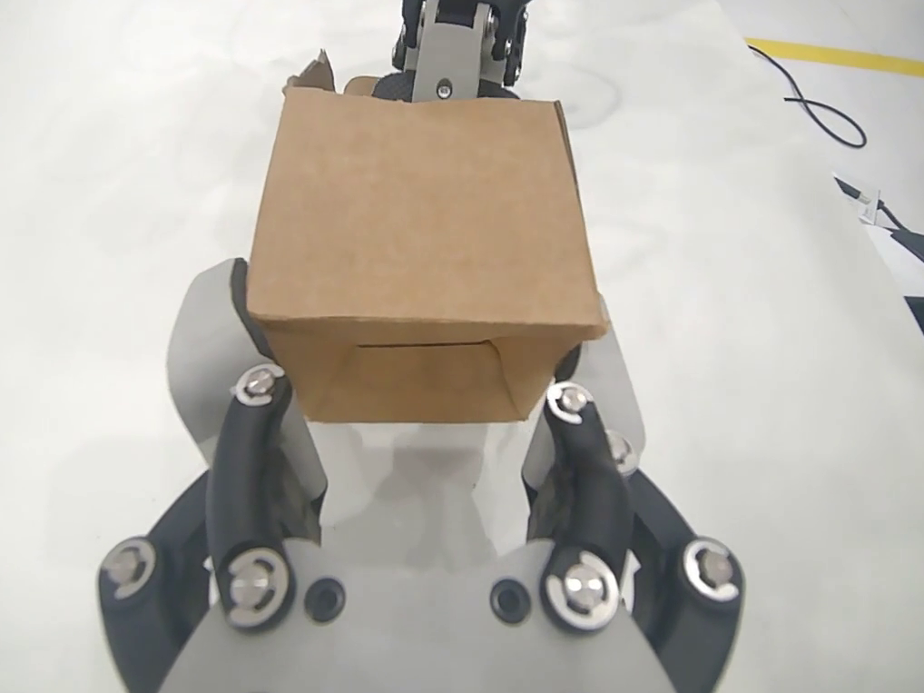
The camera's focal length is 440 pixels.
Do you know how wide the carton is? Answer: 7.7 centimeters.
